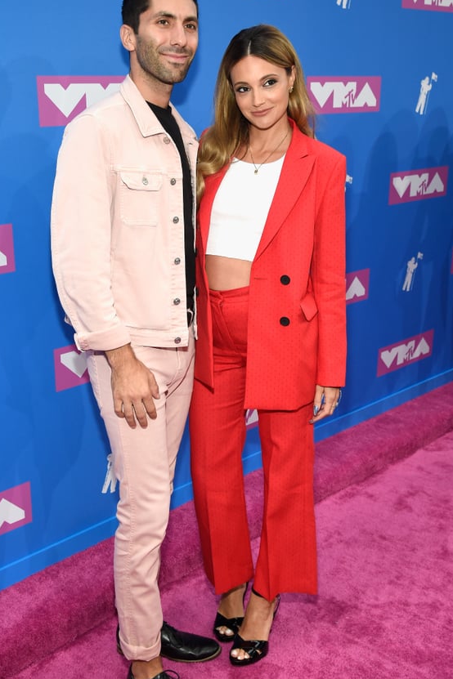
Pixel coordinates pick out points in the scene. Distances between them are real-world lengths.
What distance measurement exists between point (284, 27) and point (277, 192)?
1186mm

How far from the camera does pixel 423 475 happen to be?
3.39m

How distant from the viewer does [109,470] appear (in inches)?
105

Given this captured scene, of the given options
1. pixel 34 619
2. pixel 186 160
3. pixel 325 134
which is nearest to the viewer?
pixel 186 160

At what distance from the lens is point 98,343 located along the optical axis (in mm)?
1719

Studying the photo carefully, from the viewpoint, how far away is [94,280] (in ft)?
5.50

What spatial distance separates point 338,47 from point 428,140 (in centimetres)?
82

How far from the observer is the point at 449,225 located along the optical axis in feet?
13.1

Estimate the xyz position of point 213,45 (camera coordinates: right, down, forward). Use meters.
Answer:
(-0.04, -0.99, 2.64)

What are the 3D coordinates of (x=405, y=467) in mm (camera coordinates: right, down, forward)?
(771, 554, 3465)

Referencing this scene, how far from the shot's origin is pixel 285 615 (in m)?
2.47

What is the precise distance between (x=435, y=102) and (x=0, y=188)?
2.34 meters

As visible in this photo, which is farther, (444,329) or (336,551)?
(444,329)

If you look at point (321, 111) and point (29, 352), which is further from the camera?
point (321, 111)

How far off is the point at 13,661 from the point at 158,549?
62cm

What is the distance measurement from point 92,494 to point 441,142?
2378 millimetres

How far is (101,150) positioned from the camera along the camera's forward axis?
1.69m

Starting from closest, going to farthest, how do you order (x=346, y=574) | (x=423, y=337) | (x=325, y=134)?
(x=346, y=574)
(x=325, y=134)
(x=423, y=337)

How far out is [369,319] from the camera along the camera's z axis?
144 inches

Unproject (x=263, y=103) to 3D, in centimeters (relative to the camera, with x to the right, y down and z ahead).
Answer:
(9, -58, 195)

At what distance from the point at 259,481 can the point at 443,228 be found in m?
1.67

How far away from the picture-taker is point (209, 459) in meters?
2.20

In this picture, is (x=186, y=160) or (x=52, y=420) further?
(x=52, y=420)
